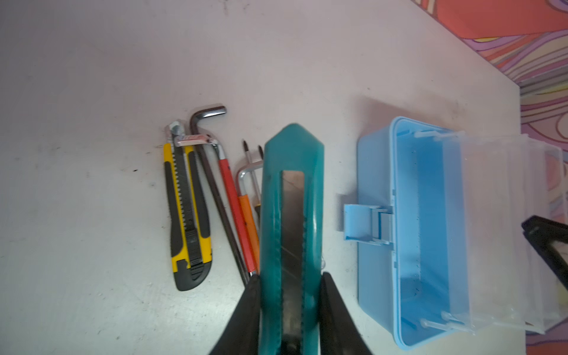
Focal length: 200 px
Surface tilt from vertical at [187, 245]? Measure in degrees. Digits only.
83
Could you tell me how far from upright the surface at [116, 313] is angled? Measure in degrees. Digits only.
90
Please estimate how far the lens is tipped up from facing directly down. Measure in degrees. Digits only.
22
